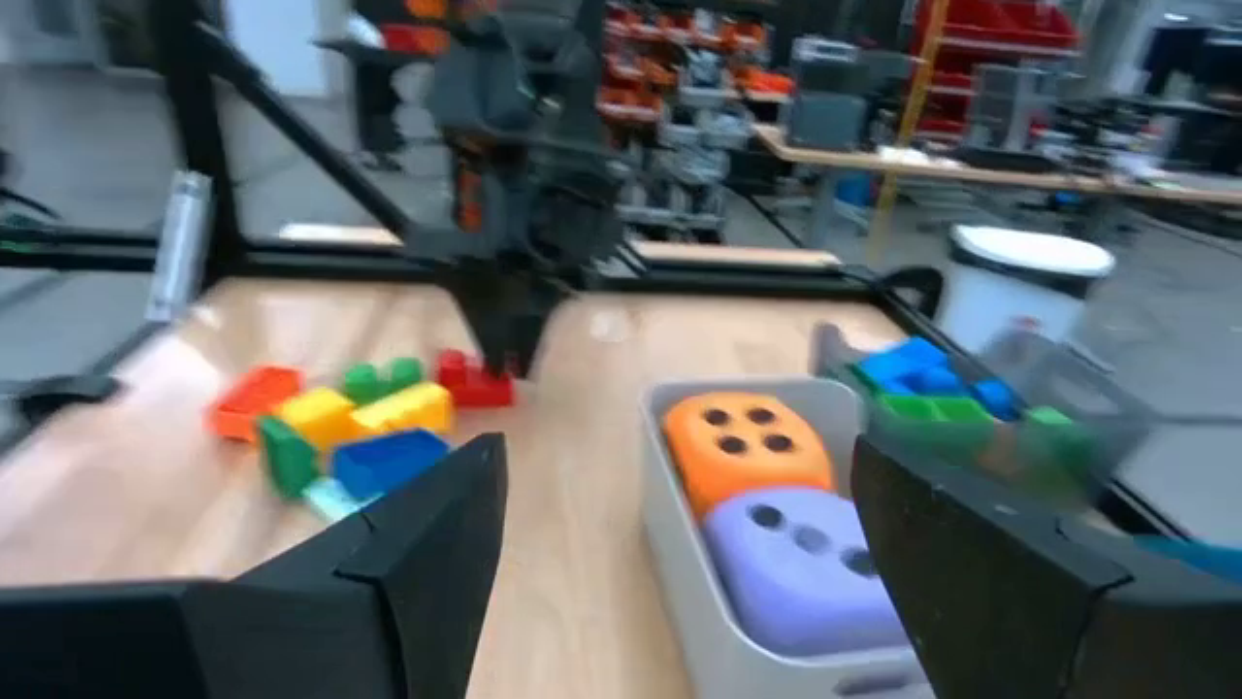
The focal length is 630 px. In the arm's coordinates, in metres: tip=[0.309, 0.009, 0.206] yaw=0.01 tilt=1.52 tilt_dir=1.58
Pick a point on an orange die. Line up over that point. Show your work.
Orange die: pixel (748, 432)
Going straight down, the gripper lands: below the picture
Error right in the picture ≈ 0.062 m
Error up in the picture ≈ 0.198 m
Picture right, in the arm's axes = (cos(yaw), sin(yaw)) = (cos(0.01), sin(0.01)) = (1.000, 0.010)
Picture up, in the arm's axes = (-sin(yaw), cos(yaw)) = (-0.010, 1.000)
Move = error right × picture right + error up × picture up = 0.062 × (1.000, 0.010) + 0.198 × (-0.010, 1.000) = (0.060, 0.199) m
New position = tip + move = (0.309, 0.009) + (0.060, 0.199) = (0.369, 0.208) m
Length of the move = √(0.060² + 0.199²) = 0.208 m
Lined up already (within 0.02 m)? 0.208 ≥ 0.02, so no
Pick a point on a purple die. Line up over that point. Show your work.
Purple die: pixel (788, 554)
Going straight down, the gripper lands: below the picture
Error right in the picture ≈ 0.064 m
Error up in the picture ≈ 0.110 m
Picture right, in the arm's axes = (cos(yaw), sin(yaw)) = (cos(0.01), sin(0.01)) = (1.000, 0.010)
Picture up, in the arm's axes = (-sin(yaw), cos(yaw)) = (-0.010, 1.000)
Move = error right × picture right + error up × picture up = 0.064 × (1.000, 0.010) + 0.110 × (-0.010, 1.000) = (0.063, 0.111) m
New position = tip + move = (0.309, 0.009) + (0.063, 0.111) = (0.372, 0.120) m
Length of the move = √(0.063² + 0.111²) = 0.128 m
Lined up already (within 0.02 m)? 0.128 ≥ 0.02, so no
